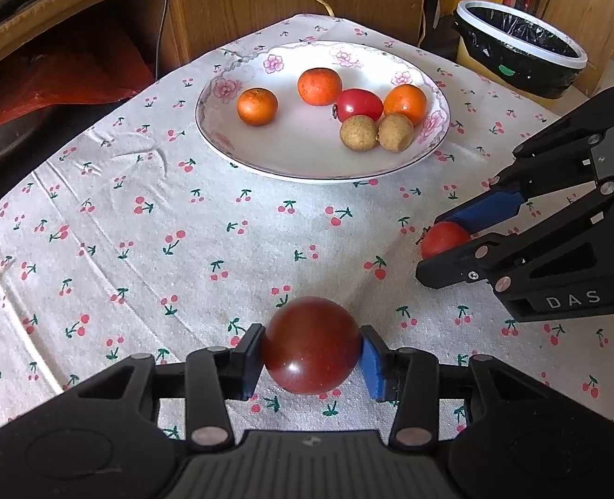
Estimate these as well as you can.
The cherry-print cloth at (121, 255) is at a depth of 0.196 metres.
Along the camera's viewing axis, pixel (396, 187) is 0.225 metres out.
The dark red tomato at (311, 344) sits 0.124 metres from the camera.
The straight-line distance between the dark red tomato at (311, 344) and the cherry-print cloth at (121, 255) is 0.141 metres.
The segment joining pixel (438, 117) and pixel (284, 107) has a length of 0.121 metres.
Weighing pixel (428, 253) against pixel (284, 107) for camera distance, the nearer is pixel (428, 253).
